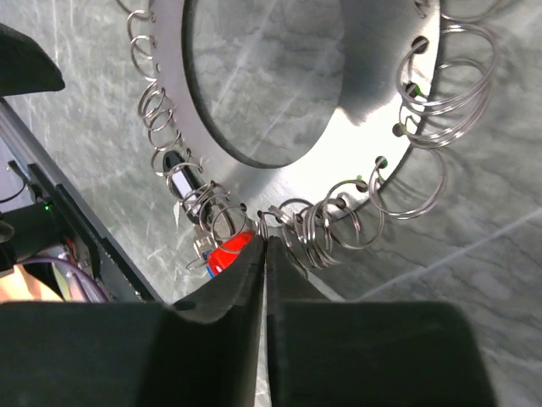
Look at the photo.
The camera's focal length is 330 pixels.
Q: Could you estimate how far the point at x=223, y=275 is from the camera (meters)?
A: From the lens, the point at x=223, y=275 is about 0.098 meters away.
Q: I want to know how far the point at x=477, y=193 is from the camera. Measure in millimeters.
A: Looking through the camera, the point at x=477, y=193 is about 92 millimeters away.
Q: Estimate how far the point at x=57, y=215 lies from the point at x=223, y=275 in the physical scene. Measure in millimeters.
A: Between the point at x=223, y=275 and the point at x=57, y=215, the distance is 413 millimeters.
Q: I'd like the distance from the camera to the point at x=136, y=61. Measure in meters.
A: Relative to the camera, the point at x=136, y=61 sits at a depth of 0.193 meters.
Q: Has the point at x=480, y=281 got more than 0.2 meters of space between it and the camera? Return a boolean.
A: False
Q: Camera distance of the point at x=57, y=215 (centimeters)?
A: From where the picture was taken, the point at x=57, y=215 is about 41.7 centimeters away.
